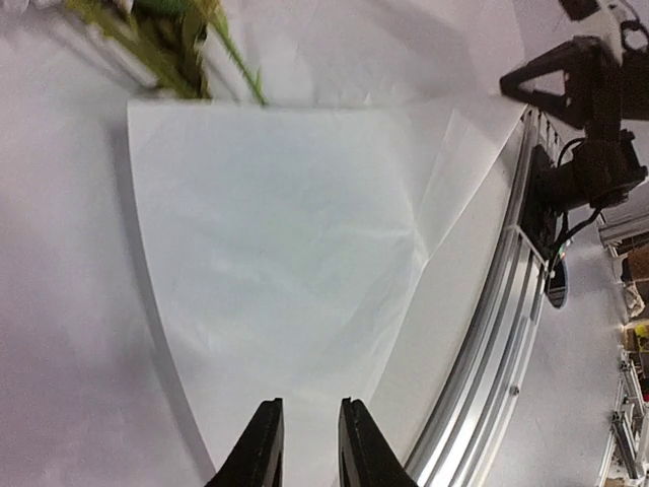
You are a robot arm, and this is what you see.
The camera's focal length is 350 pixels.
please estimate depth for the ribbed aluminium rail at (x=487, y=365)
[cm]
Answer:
It's about 27.6cm away.
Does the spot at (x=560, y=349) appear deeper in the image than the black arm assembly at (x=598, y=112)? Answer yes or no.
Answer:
yes
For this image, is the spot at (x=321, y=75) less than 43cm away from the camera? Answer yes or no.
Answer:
yes
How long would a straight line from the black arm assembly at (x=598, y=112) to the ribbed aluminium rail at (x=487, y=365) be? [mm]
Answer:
They're about 237mm apart.
